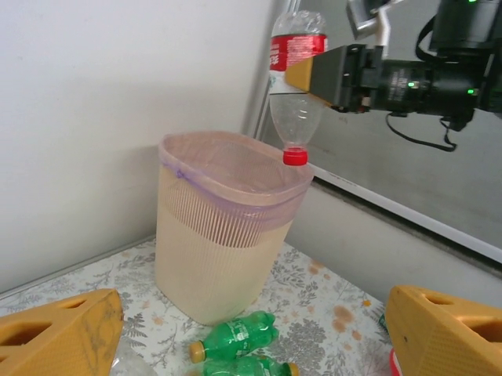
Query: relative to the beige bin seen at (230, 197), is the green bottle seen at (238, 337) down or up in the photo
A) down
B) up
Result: A
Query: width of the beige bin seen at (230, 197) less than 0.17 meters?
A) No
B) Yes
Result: A
